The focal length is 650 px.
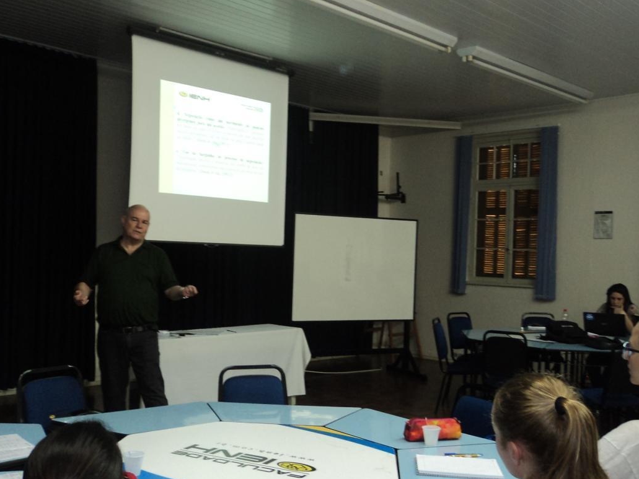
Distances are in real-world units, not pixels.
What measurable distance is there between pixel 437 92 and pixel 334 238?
199 cm

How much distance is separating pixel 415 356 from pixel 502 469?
673 centimetres

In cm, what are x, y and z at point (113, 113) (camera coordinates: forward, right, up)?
(651, -206, 126)

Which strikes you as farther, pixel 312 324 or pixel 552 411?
pixel 312 324

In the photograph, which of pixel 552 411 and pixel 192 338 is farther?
pixel 192 338

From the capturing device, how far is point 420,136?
360 inches

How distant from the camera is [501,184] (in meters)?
8.36

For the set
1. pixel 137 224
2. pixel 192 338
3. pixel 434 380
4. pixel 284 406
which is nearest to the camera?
pixel 284 406

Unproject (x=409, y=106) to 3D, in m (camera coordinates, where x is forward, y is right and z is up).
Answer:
(8.01, 1.10, 1.62)

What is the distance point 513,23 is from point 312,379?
4.23m

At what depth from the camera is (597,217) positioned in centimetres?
744

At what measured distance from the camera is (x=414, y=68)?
6402mm

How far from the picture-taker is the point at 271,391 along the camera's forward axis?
3513mm

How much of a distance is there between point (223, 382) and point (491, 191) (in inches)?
230

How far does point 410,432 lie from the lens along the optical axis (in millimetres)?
2545

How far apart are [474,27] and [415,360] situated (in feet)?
14.5

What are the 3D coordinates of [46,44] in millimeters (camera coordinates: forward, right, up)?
(5856, -2454, 1754)

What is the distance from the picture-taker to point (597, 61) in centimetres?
603

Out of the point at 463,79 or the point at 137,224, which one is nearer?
the point at 137,224

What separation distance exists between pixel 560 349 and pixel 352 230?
3.09 m

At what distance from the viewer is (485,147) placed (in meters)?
8.56

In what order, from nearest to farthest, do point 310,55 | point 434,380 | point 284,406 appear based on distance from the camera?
point 284,406 → point 310,55 → point 434,380

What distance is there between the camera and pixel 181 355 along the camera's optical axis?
4.92 m
